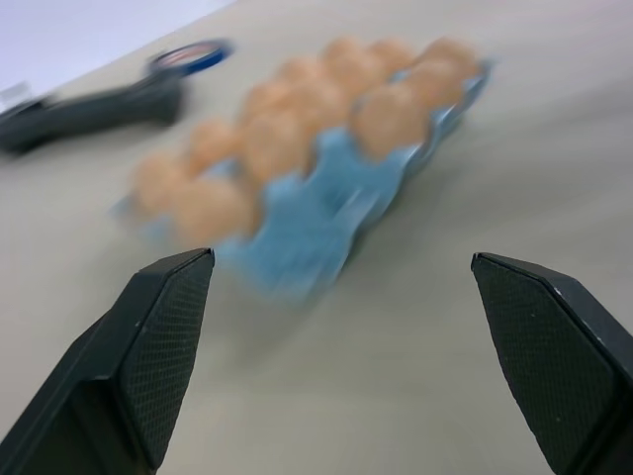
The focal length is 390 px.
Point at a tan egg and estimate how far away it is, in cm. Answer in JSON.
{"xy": [390, 123], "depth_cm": 22.7}
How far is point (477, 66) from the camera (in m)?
0.262
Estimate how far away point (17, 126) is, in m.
0.403
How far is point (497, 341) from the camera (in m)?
0.091
